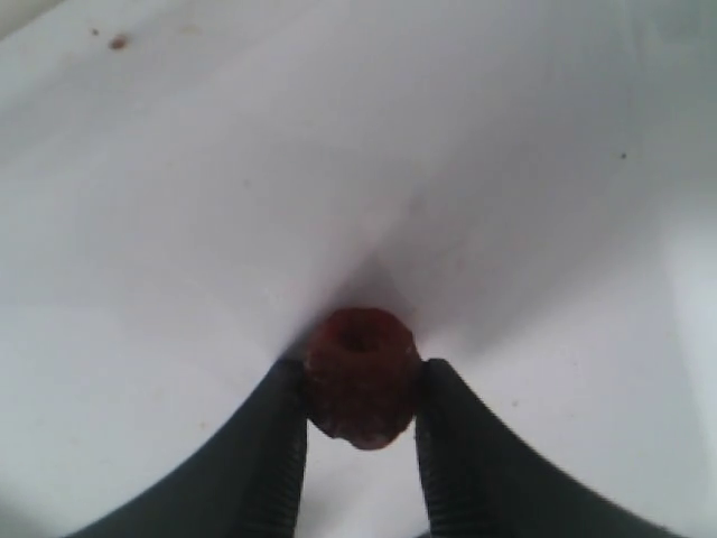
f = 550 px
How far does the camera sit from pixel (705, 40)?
111 millimetres
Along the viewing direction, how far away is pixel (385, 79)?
102 millimetres
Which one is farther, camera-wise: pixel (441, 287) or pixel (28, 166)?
pixel (441, 287)
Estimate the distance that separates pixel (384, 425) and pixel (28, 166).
78 millimetres
